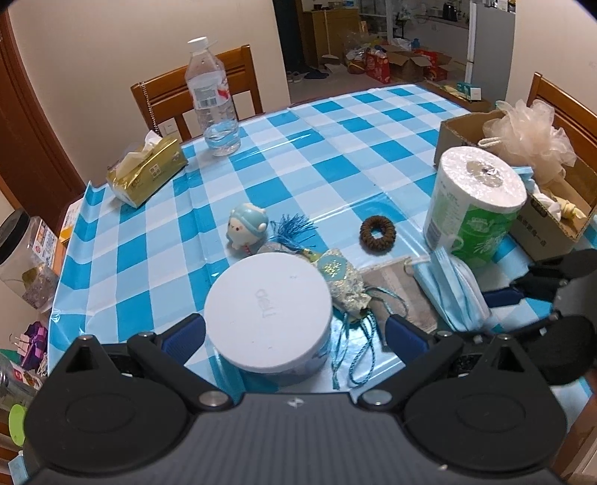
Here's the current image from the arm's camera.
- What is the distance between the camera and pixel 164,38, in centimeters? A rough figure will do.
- That's 127 cm.
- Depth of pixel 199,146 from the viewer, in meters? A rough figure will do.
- It's roughly 0.52 m from the lens.
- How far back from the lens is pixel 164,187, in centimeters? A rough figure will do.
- 45 cm.
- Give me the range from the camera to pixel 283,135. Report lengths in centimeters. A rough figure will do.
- It's about 50 cm away.
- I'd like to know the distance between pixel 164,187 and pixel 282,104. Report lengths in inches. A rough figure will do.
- Estimated: 75 in.
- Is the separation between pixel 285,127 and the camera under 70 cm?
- Yes.
